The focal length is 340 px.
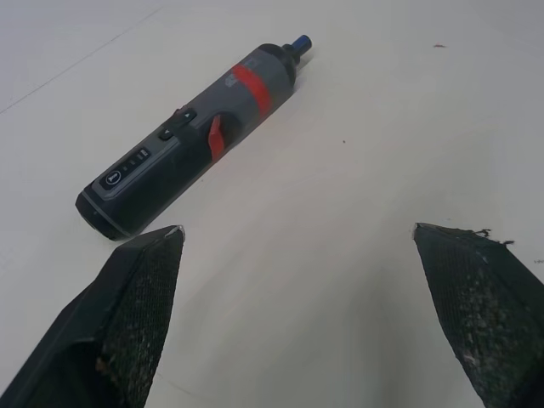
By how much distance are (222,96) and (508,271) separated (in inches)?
6.33

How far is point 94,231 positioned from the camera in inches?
7.51

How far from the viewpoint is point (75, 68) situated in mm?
264

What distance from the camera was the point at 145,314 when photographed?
71 millimetres

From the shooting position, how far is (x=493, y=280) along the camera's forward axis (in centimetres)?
6.6

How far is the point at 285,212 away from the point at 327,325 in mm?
63

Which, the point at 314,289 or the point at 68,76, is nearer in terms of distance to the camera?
the point at 314,289

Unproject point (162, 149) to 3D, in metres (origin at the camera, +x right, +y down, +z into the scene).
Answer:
(-0.057, -0.030, 0.173)

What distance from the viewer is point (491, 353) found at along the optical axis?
0.067 metres

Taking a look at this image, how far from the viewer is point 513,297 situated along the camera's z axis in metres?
0.061

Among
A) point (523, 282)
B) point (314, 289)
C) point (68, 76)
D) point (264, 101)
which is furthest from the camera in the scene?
point (68, 76)

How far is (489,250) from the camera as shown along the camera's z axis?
73mm

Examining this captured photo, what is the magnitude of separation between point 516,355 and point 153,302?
74 millimetres

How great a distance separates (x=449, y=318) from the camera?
8.3cm

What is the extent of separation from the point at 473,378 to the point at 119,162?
0.551 ft

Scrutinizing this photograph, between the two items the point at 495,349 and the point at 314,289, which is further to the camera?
the point at 314,289

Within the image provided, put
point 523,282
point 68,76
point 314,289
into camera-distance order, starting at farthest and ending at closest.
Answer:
point 68,76 → point 314,289 → point 523,282

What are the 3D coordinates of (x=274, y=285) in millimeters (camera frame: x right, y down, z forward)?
(1, 38, 160)

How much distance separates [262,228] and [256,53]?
106 millimetres

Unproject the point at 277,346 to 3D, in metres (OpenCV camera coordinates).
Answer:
(0.002, 0.060, 0.144)

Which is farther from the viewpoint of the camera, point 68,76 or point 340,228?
point 68,76

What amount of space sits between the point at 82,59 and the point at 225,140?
17.1 centimetres

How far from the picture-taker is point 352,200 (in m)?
0.179
